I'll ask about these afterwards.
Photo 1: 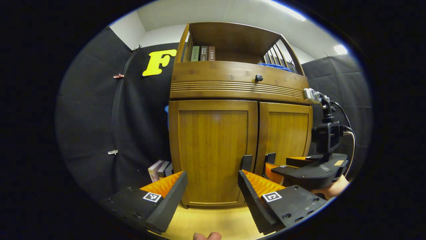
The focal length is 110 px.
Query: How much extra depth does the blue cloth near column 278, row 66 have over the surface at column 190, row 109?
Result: Just about 68 mm.
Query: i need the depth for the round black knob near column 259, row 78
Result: Somewhere near 290 mm.
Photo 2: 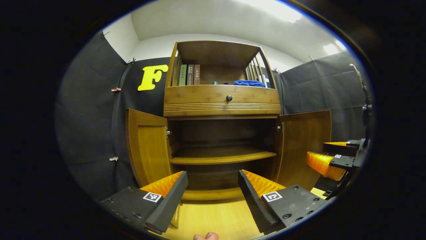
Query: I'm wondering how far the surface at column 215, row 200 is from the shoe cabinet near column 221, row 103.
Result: Around 602 mm.
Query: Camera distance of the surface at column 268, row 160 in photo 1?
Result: About 295 mm.
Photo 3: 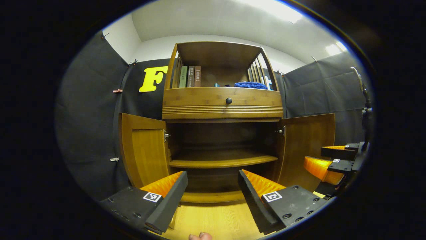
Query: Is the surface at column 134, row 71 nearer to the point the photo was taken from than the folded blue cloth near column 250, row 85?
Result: No.
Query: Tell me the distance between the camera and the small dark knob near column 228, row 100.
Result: Roughly 409 mm.
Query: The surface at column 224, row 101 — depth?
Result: Looks like 432 mm.
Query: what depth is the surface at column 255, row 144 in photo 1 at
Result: 315 mm or so.
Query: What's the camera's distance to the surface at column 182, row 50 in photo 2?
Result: About 593 mm.
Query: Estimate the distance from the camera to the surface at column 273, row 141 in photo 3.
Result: I'd say 482 mm.
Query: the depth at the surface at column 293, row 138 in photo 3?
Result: It's about 333 mm away.
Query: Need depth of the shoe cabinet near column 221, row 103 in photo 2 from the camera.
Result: Around 441 mm.
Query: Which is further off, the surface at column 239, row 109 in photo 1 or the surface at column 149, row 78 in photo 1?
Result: That would be the surface at column 149, row 78 in photo 1.
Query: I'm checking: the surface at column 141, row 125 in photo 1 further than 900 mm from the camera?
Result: No.
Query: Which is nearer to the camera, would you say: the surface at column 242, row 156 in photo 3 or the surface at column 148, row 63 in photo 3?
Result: The surface at column 242, row 156 in photo 3.
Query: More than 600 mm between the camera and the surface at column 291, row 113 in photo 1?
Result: No.
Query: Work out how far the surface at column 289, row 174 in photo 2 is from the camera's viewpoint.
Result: It's about 326 mm away.
